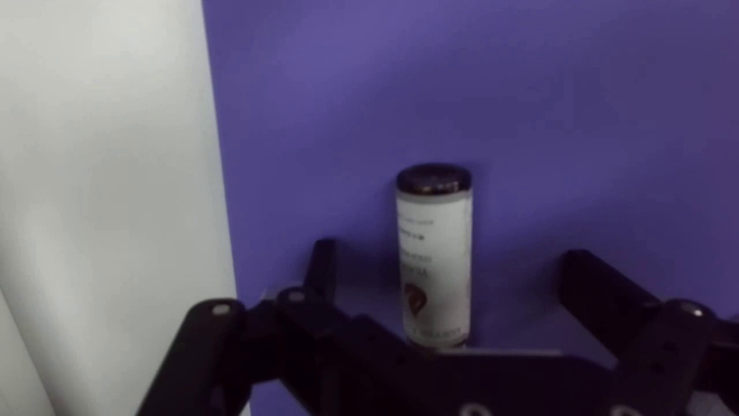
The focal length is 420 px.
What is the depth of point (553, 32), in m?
0.13
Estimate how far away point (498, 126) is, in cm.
14.0
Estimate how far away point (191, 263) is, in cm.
16.8
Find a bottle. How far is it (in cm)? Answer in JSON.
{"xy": [436, 259], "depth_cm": 13.3}
